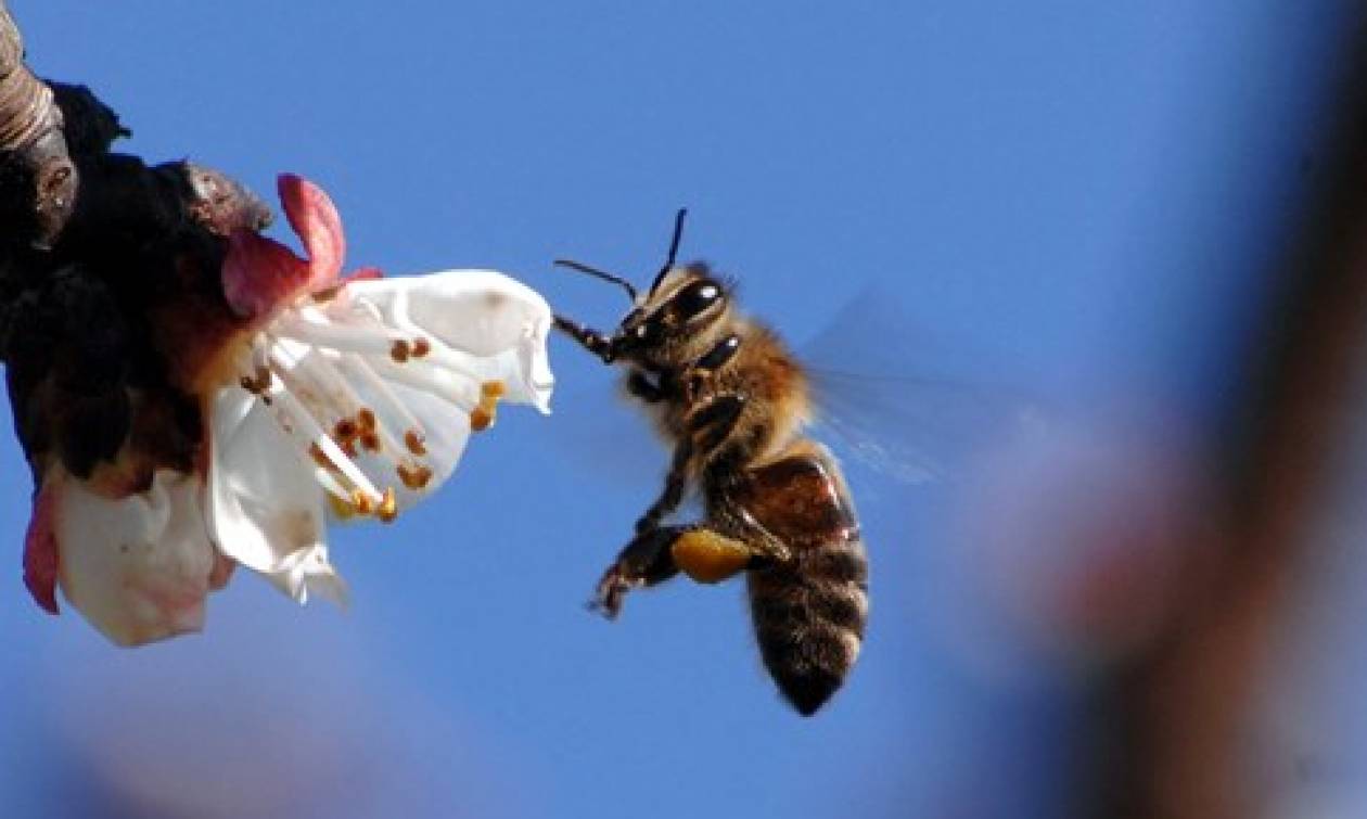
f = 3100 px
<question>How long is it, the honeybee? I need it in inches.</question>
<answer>Based on the photo, the length of the honeybee is estimated at 0.6 inches.</answer>
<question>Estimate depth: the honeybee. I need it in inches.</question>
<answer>The camera depth at the honeybee is 3.5 inches.</answer>
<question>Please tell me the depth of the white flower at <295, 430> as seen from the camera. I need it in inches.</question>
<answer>From the viewpoint of this photo, the white flower at <295, 430> is 3.1 inches away.</answer>
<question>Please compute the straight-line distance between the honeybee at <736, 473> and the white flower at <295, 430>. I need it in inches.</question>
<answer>As the crow flies, the honeybee at <736, 473> to the white flower at <295, 430> is 0.6 inches.</answer>
